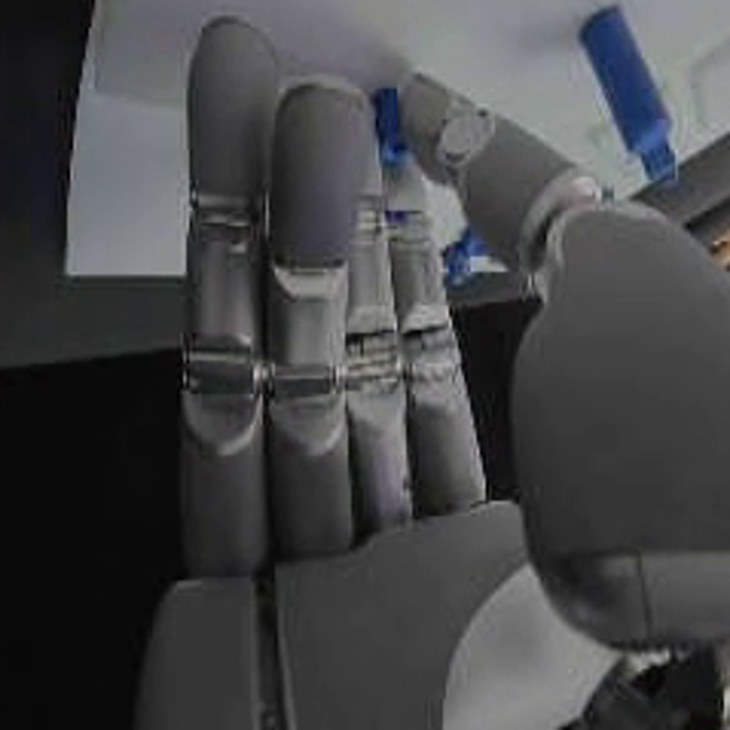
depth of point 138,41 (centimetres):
8.1
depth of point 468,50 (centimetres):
11.0
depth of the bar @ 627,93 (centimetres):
9.1
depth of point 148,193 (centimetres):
14.0
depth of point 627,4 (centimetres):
9.7
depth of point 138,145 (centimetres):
11.6
